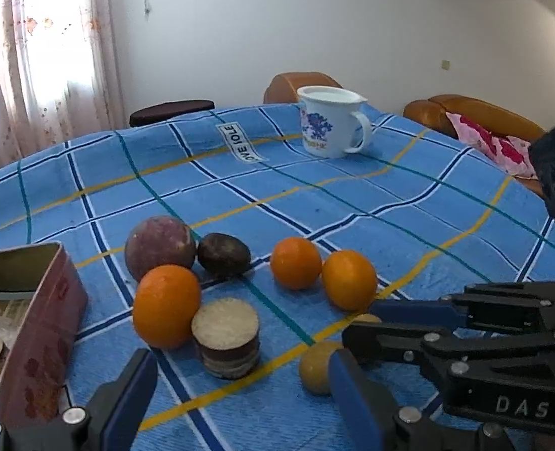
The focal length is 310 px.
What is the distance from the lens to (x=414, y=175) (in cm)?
38.9

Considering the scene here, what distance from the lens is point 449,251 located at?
0.781 feet

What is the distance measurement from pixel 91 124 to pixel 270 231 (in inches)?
79.37

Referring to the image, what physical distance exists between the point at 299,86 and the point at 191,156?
114.1cm

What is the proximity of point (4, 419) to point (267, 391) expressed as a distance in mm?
130

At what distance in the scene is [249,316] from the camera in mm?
147

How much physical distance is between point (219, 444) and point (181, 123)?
41.4 centimetres

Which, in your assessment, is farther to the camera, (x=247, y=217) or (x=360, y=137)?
(x=360, y=137)

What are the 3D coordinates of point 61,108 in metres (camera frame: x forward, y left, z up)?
(1.379, 1.209, 0.746)

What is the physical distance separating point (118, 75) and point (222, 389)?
258.6 centimetres

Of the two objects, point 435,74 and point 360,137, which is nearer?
point 360,137

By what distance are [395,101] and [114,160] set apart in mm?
2690

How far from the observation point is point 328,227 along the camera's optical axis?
0.27 meters

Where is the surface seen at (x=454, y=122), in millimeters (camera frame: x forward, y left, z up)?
(2027, -1383, 845)

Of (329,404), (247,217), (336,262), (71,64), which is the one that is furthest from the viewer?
(71,64)

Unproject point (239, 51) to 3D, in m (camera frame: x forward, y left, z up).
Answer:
(2.171, 0.260, 1.414)

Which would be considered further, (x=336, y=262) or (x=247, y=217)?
(x=247, y=217)

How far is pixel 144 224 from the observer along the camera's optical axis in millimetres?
187

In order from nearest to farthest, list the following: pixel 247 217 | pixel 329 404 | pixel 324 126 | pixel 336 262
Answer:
1. pixel 329 404
2. pixel 336 262
3. pixel 247 217
4. pixel 324 126

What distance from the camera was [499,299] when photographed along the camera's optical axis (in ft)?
0.43

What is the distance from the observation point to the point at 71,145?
1.149 feet

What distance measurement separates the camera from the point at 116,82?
1952mm

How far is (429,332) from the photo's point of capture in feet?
0.38
